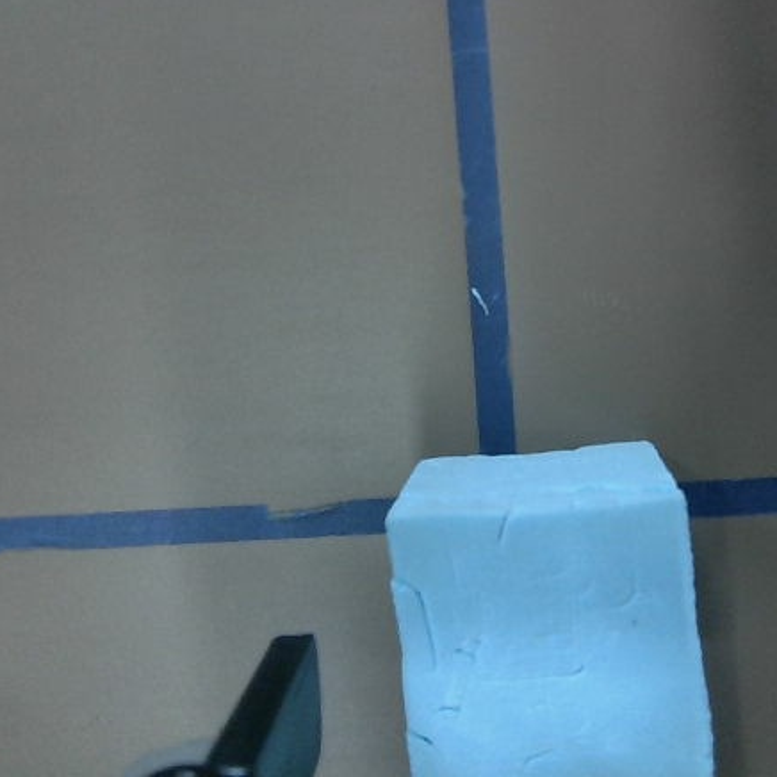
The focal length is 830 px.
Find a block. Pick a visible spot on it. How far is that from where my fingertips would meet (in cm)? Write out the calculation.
Where the fingertips would meet: at (564, 649), depth ≈ 16.0 cm
Block: at (544, 564), depth ≈ 16.2 cm
Ahead = object depth - fingertip depth = 16.2 - 16.0 = 0.2 cm
Right of the fingertips ≈ -0.4 cm
Down from the fingertips ≈ -1.6 cm
Total distance = √(ahead² + right² + down²) = √(0.2² + (-0.4)² + (-1.6)²) = 1.7 cm
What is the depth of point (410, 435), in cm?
22.3
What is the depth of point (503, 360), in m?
0.22
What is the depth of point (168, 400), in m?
0.23
